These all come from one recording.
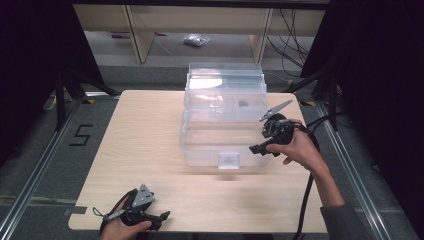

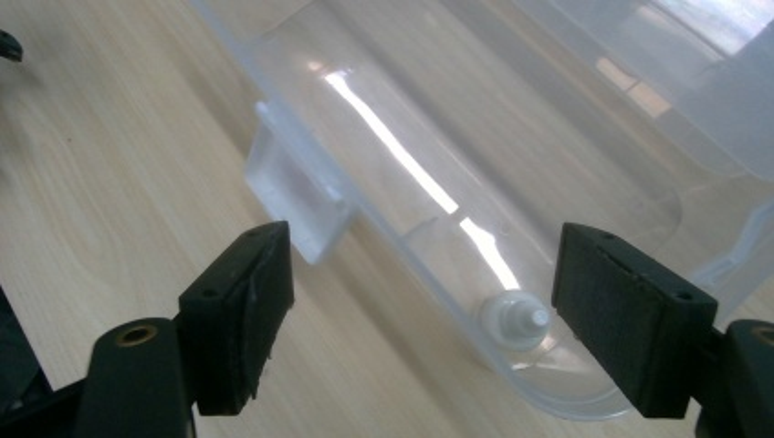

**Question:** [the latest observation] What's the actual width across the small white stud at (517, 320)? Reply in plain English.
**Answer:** Side to side, the width of the small white stud at (517, 320) is about 4.0 cm.

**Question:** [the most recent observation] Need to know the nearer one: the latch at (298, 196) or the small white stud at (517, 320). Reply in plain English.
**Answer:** The nearer to the camera, of the latch at (298, 196) and the small white stud at (517, 320), is the latch.

